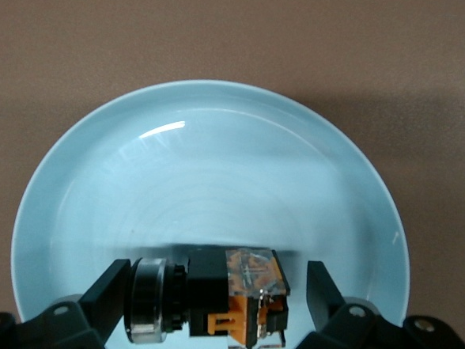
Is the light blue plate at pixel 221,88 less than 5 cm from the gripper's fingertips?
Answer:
No.
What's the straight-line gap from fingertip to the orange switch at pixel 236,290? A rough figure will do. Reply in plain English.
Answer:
The orange switch at pixel 236,290 sits 4 cm from the gripper's fingertips.
